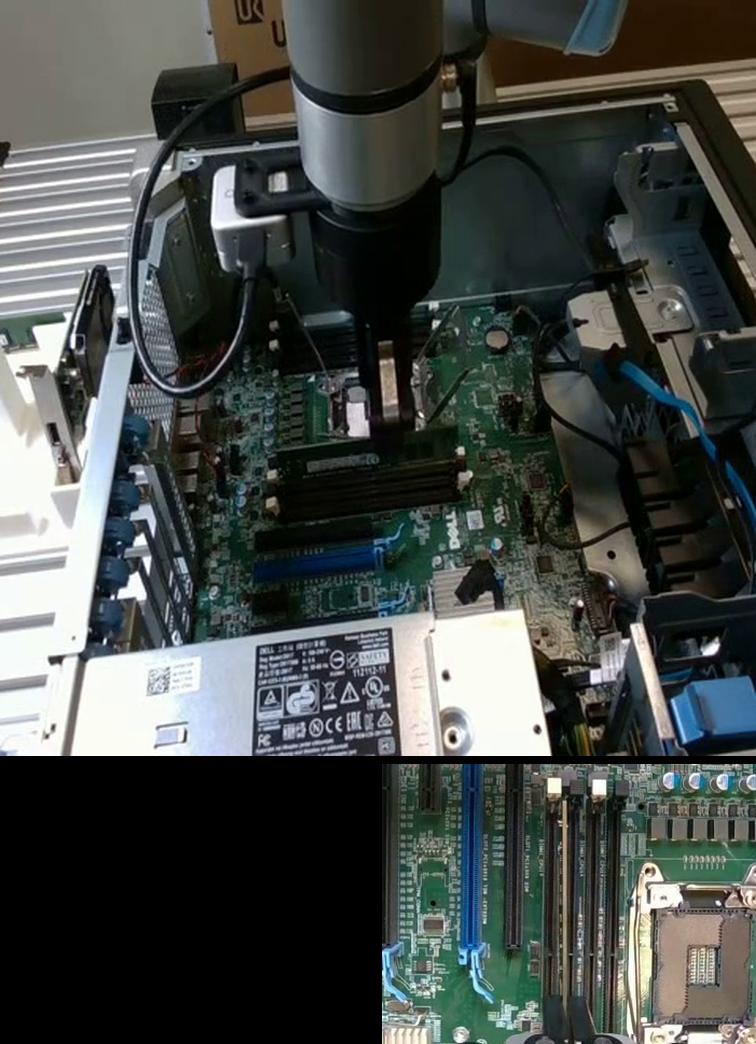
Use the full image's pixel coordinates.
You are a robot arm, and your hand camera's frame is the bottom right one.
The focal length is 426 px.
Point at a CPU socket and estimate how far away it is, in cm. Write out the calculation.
Location: (704, 958)
Edges: (701, 1039), (703, 883)
Size in the image = sqrt((703 - 701)^2 + (1039 - 883)^2) = 156 px
True size ≈ 8.0 cm
Distance from the camera = focal length * true size / size in the image = 426 * 8.0 / 156 = 21.8 cm
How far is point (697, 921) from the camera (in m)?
0.21
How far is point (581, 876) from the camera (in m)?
0.21
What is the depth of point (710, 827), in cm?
21.1
